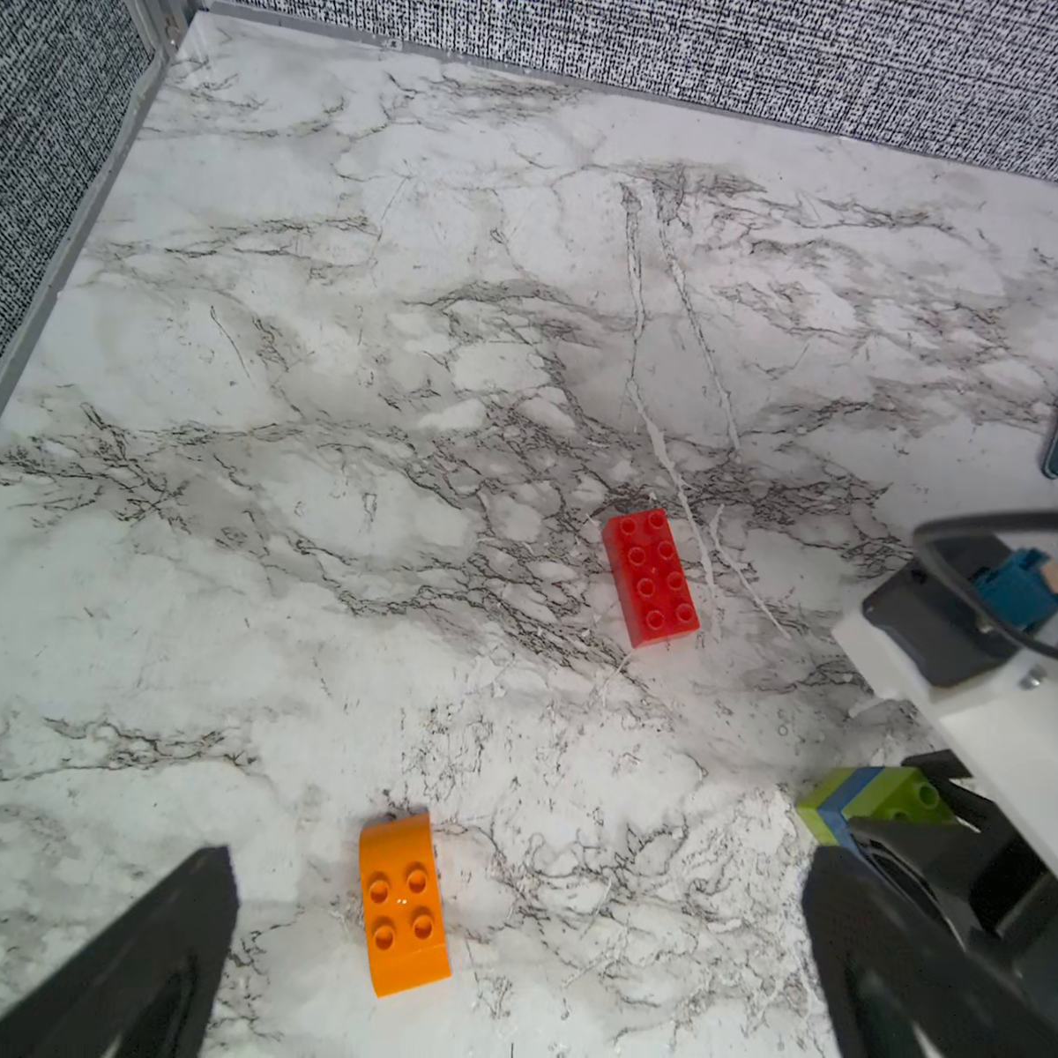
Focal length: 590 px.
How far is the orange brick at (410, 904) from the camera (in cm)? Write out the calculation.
Real span ≈ 3.2 cm
Edges: (363, 911), (441, 900)
Span in pixels = sqrt((441 - 363)^2 + (911 - 900)^2) = 79 px
Depth = focal length * real span / span in pixels = 590 * 3.2 / 79 = 23.9 cm
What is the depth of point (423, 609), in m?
0.303
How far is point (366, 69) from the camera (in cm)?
41.7
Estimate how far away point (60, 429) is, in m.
0.314
